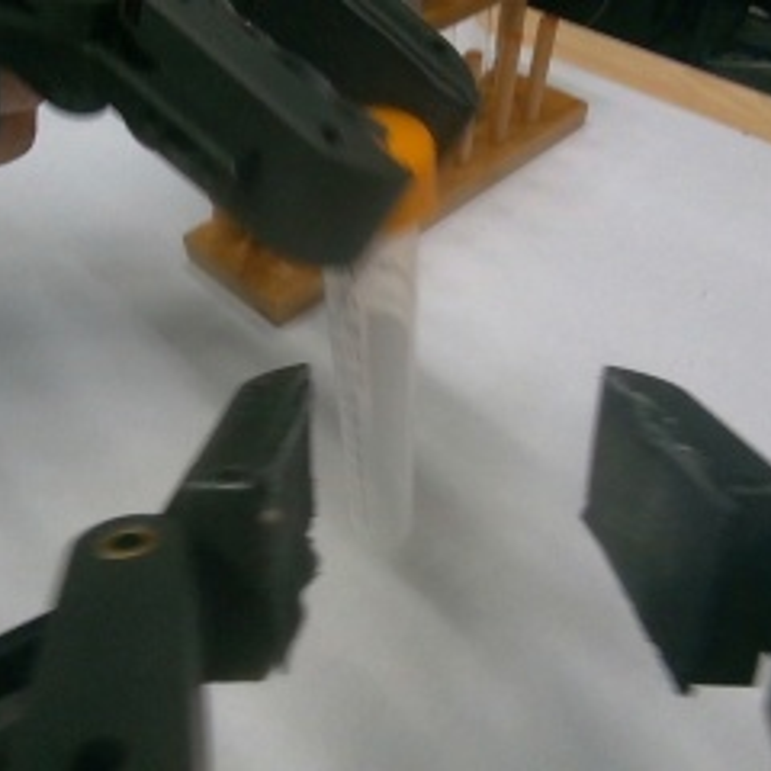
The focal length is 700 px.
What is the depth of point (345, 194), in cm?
9.2
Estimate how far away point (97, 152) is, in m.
0.398
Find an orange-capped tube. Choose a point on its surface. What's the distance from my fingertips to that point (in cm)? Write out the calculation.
Where the fingertips would meet: pixel (439, 425), depth ~ 11.2 cm
Orange-capped tube: pixel (374, 284), depth ~ 11.7 cm
Forward = object depth - fingertip depth = 11.7 - 11.2 = 0.5 cm
Right of the fingertips ~ -1.1 cm
Down from the fingertips ~ -2.3 cm
Distance = sqrt(forward**2 + right**2 + down**2) = sqrt(0.5**2 + (-1.1)**2 + (-2.3)**2) = 2.6 cm
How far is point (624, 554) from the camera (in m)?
0.091
